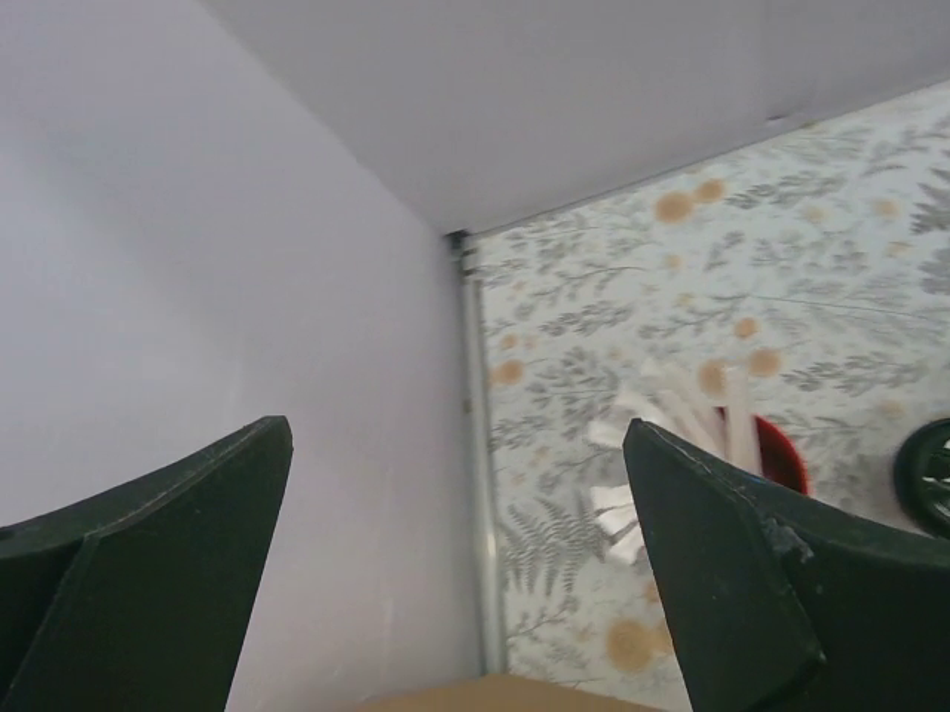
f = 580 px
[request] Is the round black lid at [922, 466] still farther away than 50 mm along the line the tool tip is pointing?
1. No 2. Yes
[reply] 2
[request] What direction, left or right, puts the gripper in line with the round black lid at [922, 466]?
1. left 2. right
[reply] 2
